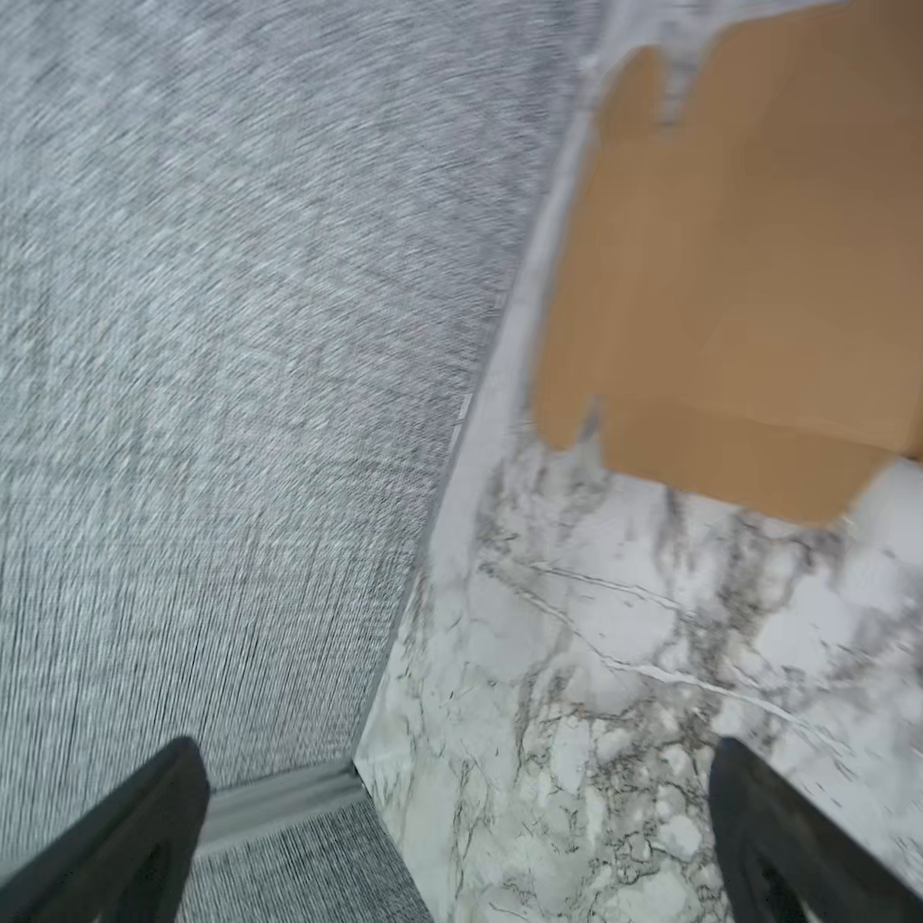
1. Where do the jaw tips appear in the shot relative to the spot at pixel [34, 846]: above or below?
In the shot, the jaw tips are above the spot at pixel [34, 846].
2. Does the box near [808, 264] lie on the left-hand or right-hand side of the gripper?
Right, no doubt.
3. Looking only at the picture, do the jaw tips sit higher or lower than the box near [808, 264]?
The jaw tips are lower in the picture.
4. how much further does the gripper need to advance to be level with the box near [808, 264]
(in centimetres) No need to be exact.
Close to 27 cm.
